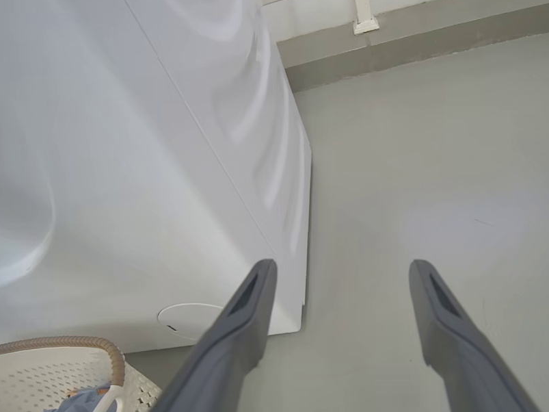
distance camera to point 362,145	66.5 centimeters
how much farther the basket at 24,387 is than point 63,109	27.3 centimeters
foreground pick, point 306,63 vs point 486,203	Point 486,203
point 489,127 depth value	56.1 centimeters
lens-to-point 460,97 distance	65.3 centimeters
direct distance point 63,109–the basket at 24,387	46.5 centimeters
